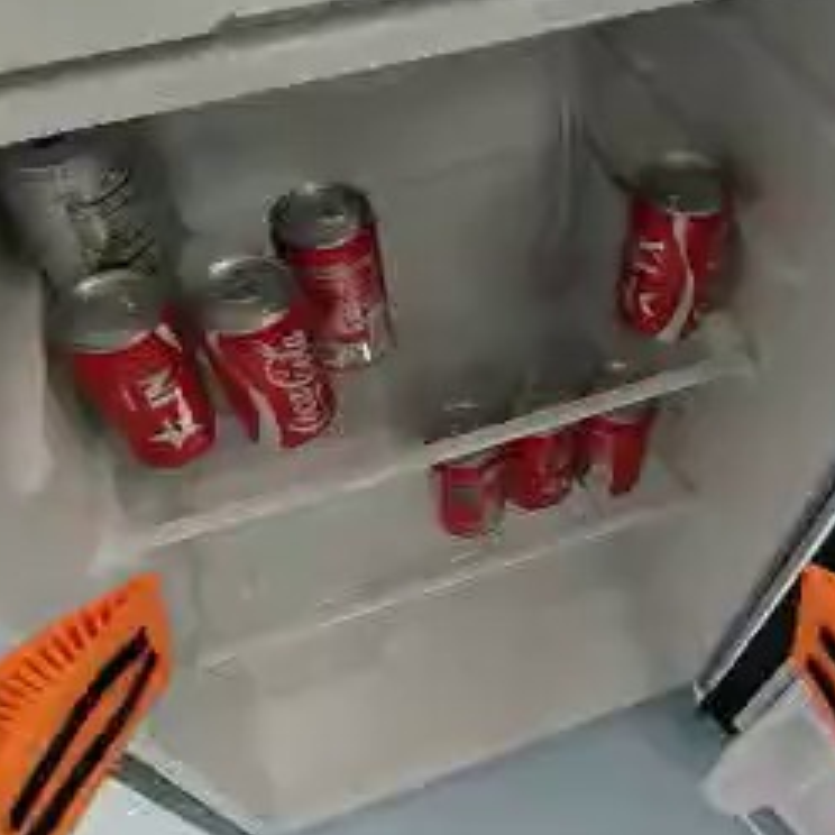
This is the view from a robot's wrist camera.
If the arm swaps the places of the red drink can at <254, 318> and the silver can at <82, 190>, which way does the red drink can at <254, 318> travel in the image, right or left?
Left.

Sorting by position in the frame with the lowest in the image listed first, which of the silver can at <82, 190> or the red drink can at <254, 318> comes first?
The red drink can.

